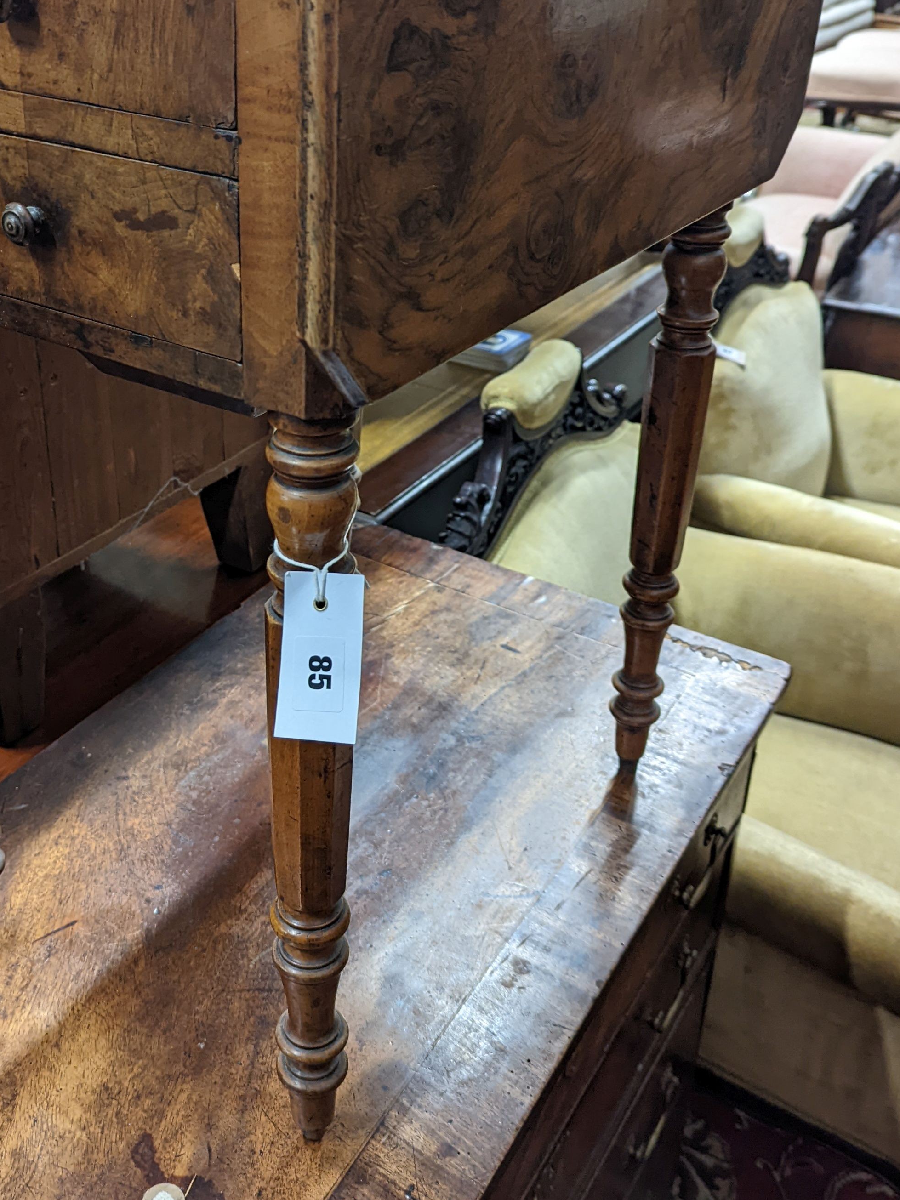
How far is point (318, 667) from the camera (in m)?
0.643
